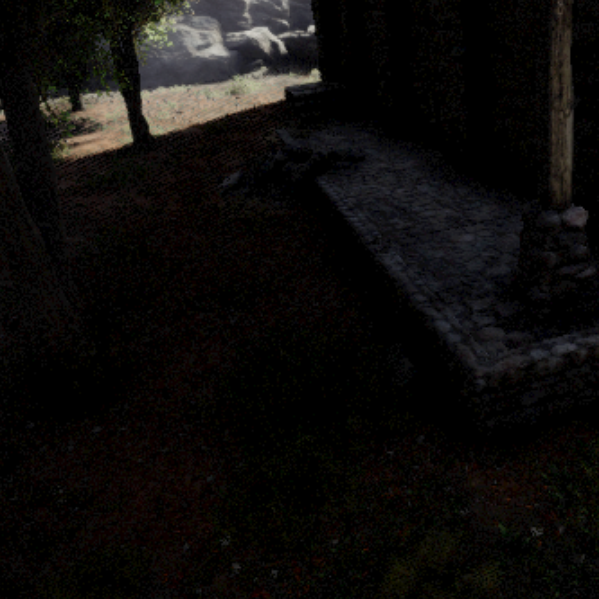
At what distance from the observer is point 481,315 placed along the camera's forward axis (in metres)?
6.72

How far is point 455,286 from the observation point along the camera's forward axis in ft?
24.5

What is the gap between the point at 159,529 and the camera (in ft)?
18.8

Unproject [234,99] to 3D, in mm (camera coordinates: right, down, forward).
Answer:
(-2683, -8756, 24422)

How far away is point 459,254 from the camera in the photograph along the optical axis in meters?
8.32

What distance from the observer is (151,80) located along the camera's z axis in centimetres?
2957

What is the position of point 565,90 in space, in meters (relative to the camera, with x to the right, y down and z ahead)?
(2.78, -2.17, 5.40)

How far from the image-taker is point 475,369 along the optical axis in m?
5.67

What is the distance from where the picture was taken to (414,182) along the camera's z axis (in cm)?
1186

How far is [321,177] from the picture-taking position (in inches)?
507

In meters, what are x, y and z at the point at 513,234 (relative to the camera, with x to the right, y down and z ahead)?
(3.41, -1.05, 8.64)

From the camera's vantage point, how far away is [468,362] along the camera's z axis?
19.0ft
